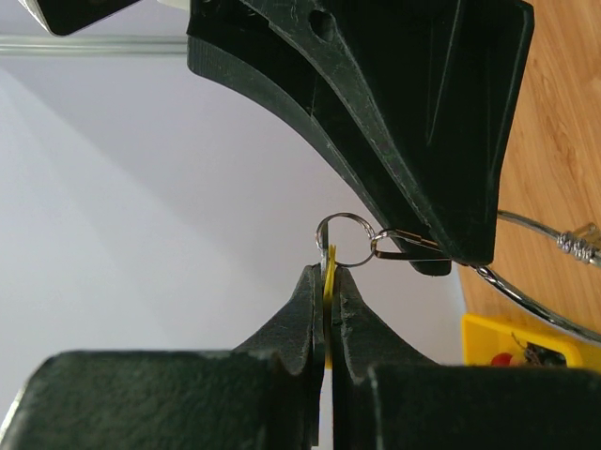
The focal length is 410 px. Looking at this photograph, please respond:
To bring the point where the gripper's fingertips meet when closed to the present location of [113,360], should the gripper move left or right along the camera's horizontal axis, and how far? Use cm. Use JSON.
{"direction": "left", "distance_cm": 2.6}

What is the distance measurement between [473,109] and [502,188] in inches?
22.30

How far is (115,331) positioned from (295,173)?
44.6 cm

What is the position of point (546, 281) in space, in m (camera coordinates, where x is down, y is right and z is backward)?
(0.079, 0.340, -0.534)

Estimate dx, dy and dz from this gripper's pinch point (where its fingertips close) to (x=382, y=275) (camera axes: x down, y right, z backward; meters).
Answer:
(0.081, 0.153, -0.645)

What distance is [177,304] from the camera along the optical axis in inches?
29.88

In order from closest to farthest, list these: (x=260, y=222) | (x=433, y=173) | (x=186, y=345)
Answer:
1. (x=433, y=173)
2. (x=186, y=345)
3. (x=260, y=222)

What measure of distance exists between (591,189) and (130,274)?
0.740 m

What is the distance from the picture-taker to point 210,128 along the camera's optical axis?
871 mm

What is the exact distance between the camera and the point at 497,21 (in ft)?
0.394

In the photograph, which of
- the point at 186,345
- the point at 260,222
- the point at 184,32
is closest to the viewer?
the point at 186,345

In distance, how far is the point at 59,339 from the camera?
0.732 m

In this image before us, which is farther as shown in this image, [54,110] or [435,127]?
[54,110]

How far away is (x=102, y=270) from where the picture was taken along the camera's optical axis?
771 mm

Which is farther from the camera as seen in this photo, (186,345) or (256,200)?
(256,200)

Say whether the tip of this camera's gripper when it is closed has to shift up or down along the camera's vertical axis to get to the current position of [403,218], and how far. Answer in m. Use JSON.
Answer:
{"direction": "up", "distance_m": 0.021}

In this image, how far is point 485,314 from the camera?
2.270ft

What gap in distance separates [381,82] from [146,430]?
0.105 m

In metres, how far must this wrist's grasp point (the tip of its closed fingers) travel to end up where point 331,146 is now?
0.047

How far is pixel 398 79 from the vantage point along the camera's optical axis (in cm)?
11.5

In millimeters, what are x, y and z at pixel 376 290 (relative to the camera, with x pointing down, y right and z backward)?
(127, 149, -784)

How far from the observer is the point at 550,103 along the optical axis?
1.656 feet

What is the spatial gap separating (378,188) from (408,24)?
0.050m

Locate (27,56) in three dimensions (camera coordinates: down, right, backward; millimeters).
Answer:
(-357, -575, -901)

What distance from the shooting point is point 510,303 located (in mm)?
614

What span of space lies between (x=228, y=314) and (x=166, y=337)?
0.114 meters

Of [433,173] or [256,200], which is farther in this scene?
[256,200]
